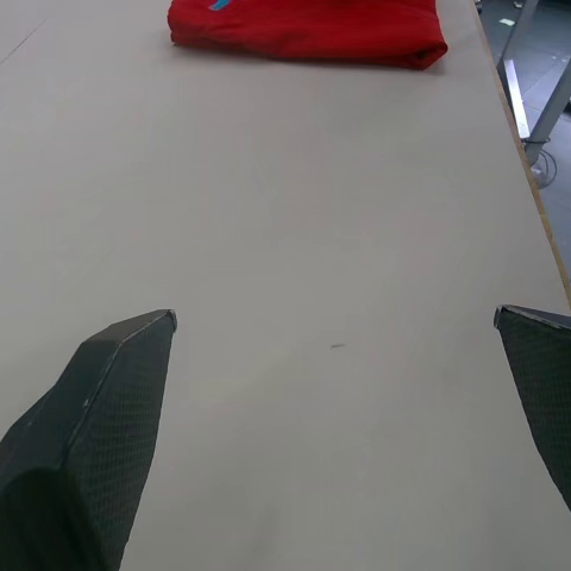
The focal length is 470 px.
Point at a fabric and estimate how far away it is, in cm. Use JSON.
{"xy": [256, 29], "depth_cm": 37.2}
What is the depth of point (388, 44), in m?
0.367
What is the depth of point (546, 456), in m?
0.082
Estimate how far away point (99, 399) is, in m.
0.063
